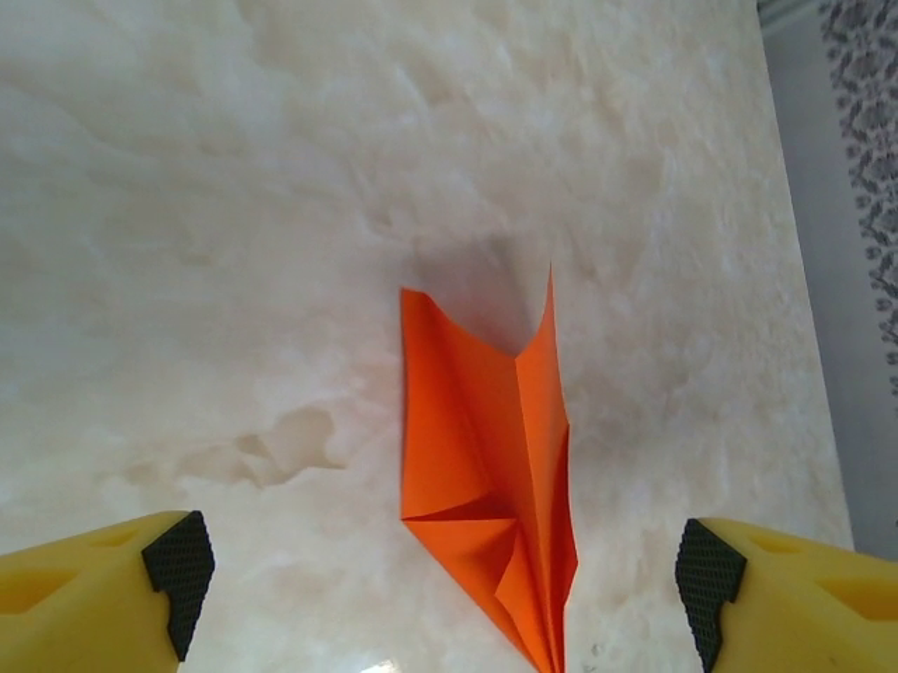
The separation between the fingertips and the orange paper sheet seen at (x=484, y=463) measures 17.0 cm.
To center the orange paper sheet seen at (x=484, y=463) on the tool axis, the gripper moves 1.9 cm right and 9.4 cm down.
